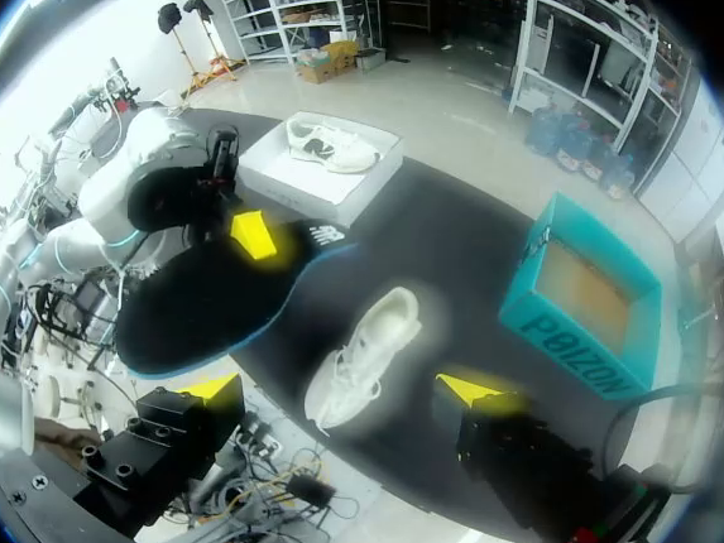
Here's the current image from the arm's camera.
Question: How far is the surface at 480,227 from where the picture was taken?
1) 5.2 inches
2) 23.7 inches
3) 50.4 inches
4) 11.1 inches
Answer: 2)

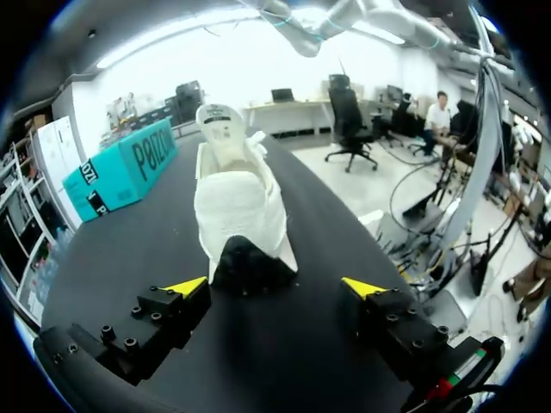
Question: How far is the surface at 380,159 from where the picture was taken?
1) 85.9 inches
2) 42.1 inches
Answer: 1)

